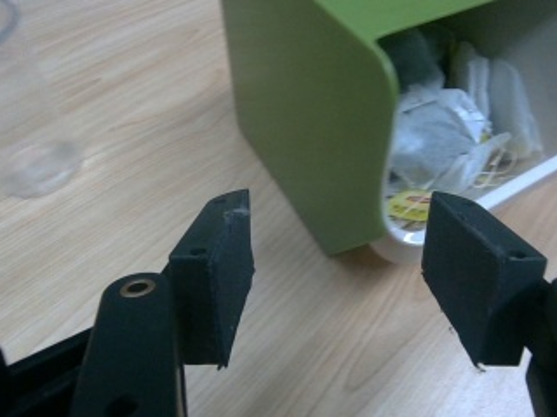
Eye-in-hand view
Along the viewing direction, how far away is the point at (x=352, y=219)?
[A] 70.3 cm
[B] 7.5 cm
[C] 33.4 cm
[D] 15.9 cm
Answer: D
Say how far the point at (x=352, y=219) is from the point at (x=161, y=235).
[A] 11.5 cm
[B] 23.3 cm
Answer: A
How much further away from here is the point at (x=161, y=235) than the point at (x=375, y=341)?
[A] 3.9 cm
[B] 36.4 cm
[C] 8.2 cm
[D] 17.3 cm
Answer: A
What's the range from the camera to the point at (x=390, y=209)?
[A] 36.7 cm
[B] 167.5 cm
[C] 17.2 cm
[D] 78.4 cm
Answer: C
